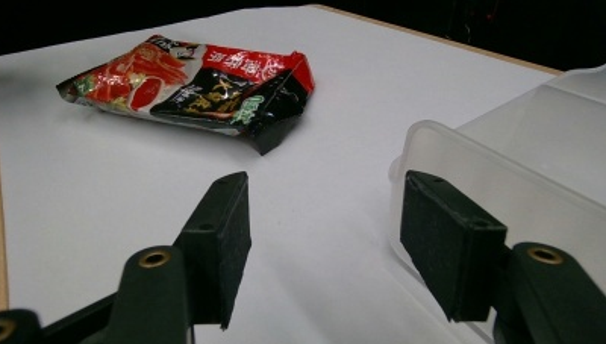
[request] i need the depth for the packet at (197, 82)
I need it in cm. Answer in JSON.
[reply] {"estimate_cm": 32.6}
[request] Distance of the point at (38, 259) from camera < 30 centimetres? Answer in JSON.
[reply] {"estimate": true}
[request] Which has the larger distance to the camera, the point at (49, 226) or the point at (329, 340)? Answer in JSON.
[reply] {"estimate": "point at (49, 226)"}
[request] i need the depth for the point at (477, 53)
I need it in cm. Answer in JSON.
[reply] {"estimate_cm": 43.1}
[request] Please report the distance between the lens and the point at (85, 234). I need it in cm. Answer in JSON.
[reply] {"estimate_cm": 20.3}
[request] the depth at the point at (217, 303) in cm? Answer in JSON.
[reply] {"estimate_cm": 7.2}
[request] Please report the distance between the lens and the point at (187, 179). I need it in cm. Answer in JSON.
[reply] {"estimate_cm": 24.1}
